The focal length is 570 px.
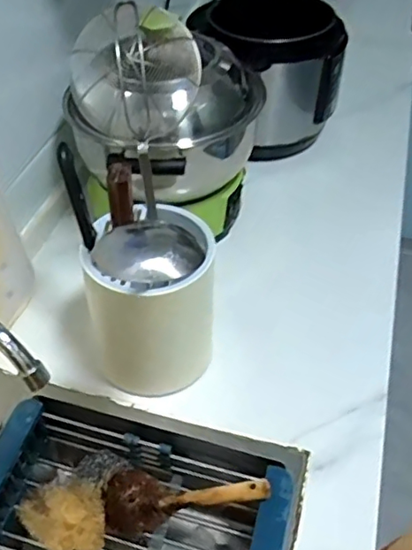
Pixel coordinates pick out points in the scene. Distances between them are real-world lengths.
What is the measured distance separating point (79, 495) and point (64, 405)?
4.81 inches

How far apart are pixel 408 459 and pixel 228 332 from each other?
90.8 cm

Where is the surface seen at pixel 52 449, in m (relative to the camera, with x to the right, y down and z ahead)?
(-0.237, 0.270, 0.842)

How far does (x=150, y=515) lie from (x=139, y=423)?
116mm

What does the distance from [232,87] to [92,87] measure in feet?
1.035

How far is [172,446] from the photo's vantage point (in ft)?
2.396

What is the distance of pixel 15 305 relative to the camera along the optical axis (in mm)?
840

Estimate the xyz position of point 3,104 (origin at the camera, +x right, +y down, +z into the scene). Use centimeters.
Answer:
(-35.1, -29.2, 96.3)

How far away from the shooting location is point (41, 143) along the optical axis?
1.025 metres

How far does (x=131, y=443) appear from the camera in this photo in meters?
0.740

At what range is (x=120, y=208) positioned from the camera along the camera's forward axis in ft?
1.854

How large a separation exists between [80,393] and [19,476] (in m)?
0.136

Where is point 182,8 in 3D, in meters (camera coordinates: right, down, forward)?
(-0.080, -0.832, 1.822)

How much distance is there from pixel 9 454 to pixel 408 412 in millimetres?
1293

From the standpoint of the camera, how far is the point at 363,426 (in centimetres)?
74.0

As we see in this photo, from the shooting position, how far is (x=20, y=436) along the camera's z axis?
2.392 ft

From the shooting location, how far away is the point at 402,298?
1990 millimetres

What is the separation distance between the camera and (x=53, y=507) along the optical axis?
0.691 m
